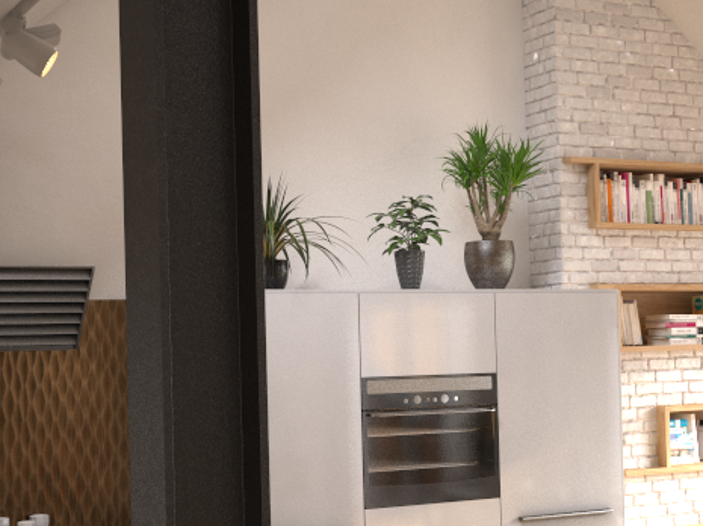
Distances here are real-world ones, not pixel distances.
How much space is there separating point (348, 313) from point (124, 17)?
173 inches

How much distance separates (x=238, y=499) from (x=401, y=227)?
16.3 ft

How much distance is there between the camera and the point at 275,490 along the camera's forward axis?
583 cm

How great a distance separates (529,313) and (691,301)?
1910mm

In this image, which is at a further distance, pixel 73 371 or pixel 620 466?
pixel 620 466

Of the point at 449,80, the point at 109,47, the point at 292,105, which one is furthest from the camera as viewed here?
the point at 449,80

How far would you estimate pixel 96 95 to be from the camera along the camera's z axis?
640 centimetres

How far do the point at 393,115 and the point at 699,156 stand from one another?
1.88 m

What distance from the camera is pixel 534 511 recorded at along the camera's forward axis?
21.2ft

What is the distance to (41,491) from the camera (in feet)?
20.1

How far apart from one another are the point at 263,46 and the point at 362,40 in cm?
57

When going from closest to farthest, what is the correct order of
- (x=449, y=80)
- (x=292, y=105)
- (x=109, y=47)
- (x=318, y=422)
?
(x=318, y=422) < (x=109, y=47) < (x=292, y=105) < (x=449, y=80)

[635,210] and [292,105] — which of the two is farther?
[635,210]

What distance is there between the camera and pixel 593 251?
24.2ft

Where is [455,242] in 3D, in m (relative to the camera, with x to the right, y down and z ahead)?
(0.56, -0.11, 7.29)

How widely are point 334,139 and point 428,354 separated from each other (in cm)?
137

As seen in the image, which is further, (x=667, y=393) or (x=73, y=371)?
(x=667, y=393)

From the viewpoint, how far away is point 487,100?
746cm

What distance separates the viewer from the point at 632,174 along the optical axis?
25.8 ft

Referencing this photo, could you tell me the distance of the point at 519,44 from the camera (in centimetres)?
758

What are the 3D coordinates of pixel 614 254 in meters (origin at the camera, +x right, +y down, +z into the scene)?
(1.45, -0.04, 7.43)

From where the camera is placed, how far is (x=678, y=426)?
25.1 feet

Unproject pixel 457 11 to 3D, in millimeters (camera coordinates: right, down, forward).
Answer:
(576, -1370, 7407)
